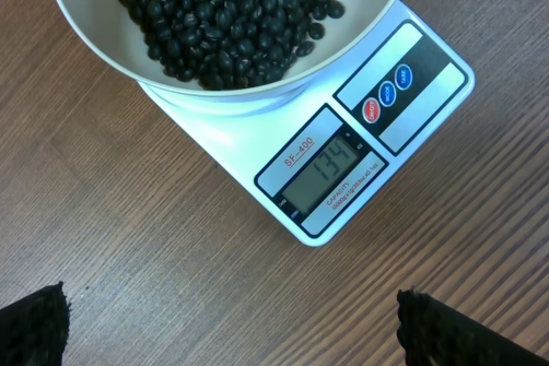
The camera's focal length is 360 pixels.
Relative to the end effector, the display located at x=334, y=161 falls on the right.
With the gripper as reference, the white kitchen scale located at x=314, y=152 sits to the right.
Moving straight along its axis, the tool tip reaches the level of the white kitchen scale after 14 cm.
